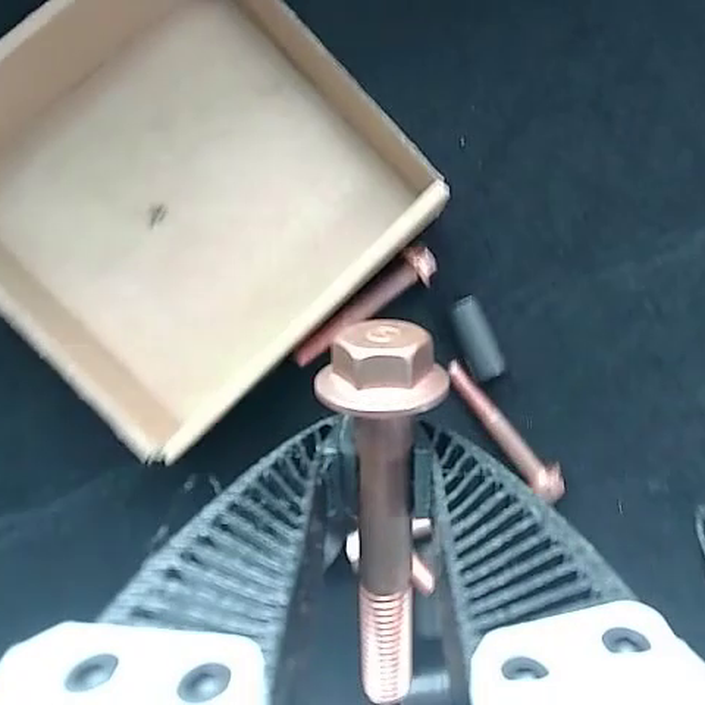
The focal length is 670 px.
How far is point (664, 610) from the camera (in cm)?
30.8
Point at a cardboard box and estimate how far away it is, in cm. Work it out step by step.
Location: (174, 191)
Opposite edges: (14, 327), (323, 46)
Apparent size = √((323 - 14)² + (327 - 46)²) = 418 px
True size ≈ 16.4 cm
Distance from the camera = focal length · true size / apparent size = 670 · 16.4 / 418 = 26.3 cm
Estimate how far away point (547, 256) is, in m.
0.308
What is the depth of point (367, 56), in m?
0.297
